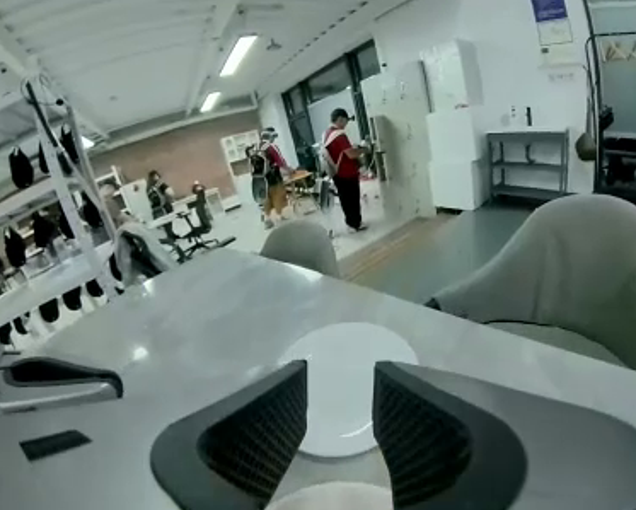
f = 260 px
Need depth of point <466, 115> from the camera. 1.913 meters, roughly.
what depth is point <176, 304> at About 0.502 meters.
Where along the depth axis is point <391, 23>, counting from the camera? Approximately 2.422 meters.
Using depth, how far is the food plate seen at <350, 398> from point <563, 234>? ~0.495 meters
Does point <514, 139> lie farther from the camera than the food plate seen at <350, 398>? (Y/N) Y
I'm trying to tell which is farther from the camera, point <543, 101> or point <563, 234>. Point <543, 101>, it's more distant.
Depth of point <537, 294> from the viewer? Approximately 0.427 meters.
